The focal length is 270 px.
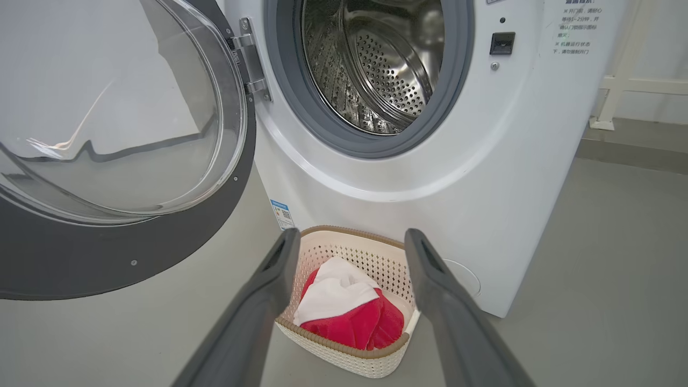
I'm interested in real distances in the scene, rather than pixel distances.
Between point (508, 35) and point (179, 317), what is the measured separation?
820 millimetres

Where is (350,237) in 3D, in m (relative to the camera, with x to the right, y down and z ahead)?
(0.013, 0.049, 0.590)

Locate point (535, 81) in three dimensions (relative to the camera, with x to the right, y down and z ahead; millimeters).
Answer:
(204, -143, 275)

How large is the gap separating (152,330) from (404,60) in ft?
3.060

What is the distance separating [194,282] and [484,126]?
77.3 centimetres

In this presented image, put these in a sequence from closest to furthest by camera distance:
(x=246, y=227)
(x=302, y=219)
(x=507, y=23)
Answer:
(x=507, y=23)
(x=302, y=219)
(x=246, y=227)

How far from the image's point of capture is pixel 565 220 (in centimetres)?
72.2

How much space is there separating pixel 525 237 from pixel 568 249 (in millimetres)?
395

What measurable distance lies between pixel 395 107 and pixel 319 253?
1.613ft

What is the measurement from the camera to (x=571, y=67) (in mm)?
252

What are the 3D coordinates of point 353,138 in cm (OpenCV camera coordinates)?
(1.9, -14.6, 49.9)

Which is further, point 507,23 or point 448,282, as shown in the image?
point 507,23

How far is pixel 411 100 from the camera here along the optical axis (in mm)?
746

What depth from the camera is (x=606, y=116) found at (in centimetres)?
95.2

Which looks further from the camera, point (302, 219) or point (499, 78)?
point (302, 219)

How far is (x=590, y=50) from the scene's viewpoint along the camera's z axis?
0.237 metres

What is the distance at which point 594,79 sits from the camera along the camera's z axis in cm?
24.7

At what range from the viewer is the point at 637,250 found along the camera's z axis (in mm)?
613

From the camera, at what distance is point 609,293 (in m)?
0.540

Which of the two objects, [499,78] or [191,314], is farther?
[191,314]

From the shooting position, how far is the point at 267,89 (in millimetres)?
524

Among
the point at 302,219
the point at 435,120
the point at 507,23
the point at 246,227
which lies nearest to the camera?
the point at 507,23

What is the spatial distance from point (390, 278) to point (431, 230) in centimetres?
17.1
